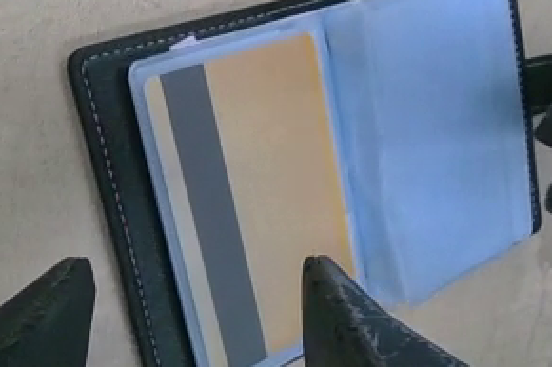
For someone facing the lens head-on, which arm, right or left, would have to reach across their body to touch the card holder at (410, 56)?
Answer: Right.
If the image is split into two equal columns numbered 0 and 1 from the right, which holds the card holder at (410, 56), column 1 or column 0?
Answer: Column 0.
